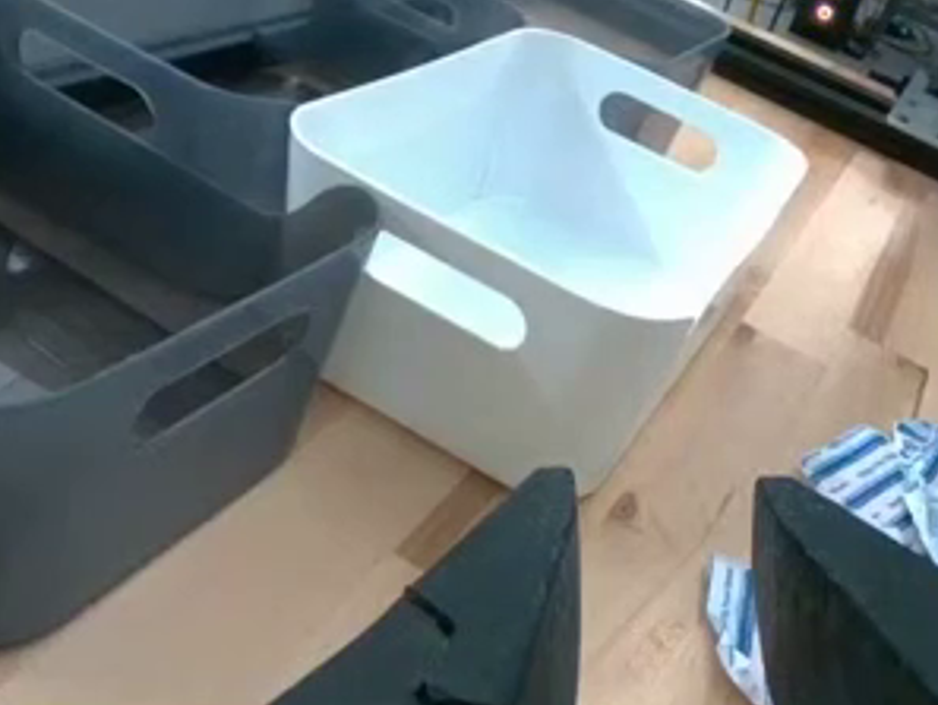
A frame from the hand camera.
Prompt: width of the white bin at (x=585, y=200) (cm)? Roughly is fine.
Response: 14 centimetres.

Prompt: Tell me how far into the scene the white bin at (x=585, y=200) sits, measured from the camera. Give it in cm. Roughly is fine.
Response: 48 centimetres.

